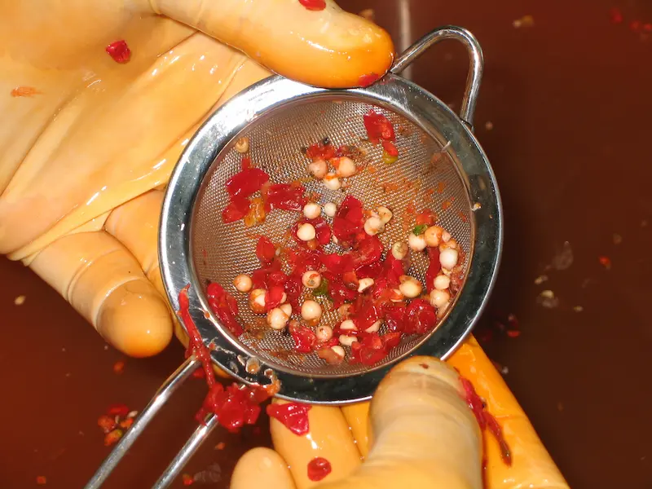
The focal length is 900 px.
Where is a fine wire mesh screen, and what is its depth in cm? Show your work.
Location: (368, 187)
Edges: (202, 284), (444, 143)
Size in pixels = √((444 - 202)² + (284 - 143)²) = 280 px
Physical size ≈ 6.4 cm
Depth = focal length × physical size / size in pixels = 900 × 6.4 / 280 = 20.6 cm
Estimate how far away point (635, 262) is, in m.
0.23
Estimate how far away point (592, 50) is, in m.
0.24
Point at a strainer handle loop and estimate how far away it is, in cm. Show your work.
Location: (473, 63)
Edges: (424, 36), (479, 90)
Size in pixels = √((479 - 424)² + (90 - 36)²) = 77 px
Physical size ≈ 1.6 cm
Depth = focal length × physical size / size in pixels = 900 × 1.6 / 77 = 18.7 cm
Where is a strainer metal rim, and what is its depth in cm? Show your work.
Location: (230, 129)
Edges: (159, 240), (501, 213)
Size in pixels = √((501 - 159)² + (240 - 213)²) = 343 px
Physical size ≈ 7.4 cm
Depth = focal length × physical size / size in pixels = 900 × 7.4 / 343 = 19.4 cm
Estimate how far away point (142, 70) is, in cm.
19.5
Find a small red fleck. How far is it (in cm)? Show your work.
Location: (291, 416)
Edges: (268, 405), (309, 425)
Size in pixels = √((309 - 268)² + (425 - 405)²) = 46 px
Physical size ≈ 1.0 cm
Depth = focal length × physical size / size in pixels = 900 × 1.0 / 46 = 19.6 cm
